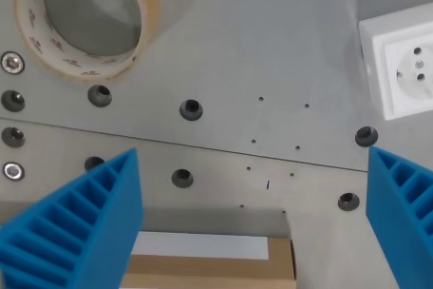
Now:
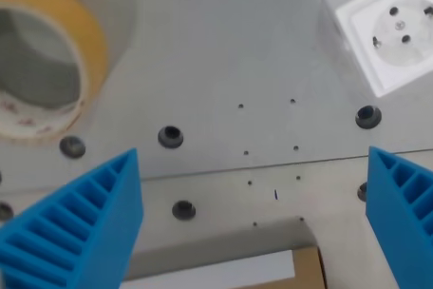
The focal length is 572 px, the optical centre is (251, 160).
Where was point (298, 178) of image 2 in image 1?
[291, 175]
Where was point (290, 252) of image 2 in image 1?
[265, 238]
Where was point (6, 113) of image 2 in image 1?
[55, 49]
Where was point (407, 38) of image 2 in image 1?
[422, 77]
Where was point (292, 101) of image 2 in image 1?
[307, 106]
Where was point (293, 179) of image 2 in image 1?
[287, 174]
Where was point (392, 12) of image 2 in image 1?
[416, 52]
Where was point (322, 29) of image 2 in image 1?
[349, 51]
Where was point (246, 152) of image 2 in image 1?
[253, 141]
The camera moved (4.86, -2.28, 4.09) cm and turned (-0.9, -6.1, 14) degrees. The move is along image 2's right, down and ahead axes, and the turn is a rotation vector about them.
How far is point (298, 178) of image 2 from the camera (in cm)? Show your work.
Match in image 1: (291, 175)
Lens distortion: small
Without the rotation = (291, 175) rotated by (0.9, 6.1, -14) degrees = (354, 149)
Disparity in x = 354 - 298 = 56 px
Pixels from centre = 354 - 251 = 103 px
Depth = (focal length * move right - pixels from centre * move ahead) / disparity = (572 * 4.86 - 103 * 4.09) / 56 = (2779.92 - 421.27) / 56 = 2358.65 / 56 = 42.1 cm
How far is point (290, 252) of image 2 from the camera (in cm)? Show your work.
Match in image 1: (265, 238)
Lens distortion: small
Without the rotation = (265, 238) rotated by (0.9, 6.1, -14) degrees = (343, 216)
Disparity in x = 343 - 290 = 53 px
Pixels from centre = 343 - 251 = 92 px
Depth = (focal length * move right - pixels from centre * move ahead) / disparity = (572 * 4.86 - 92 * 4.09) / 53 = (2779.92 - 376.28) / 53 = 2403.64 / 53 = 45.4 cm
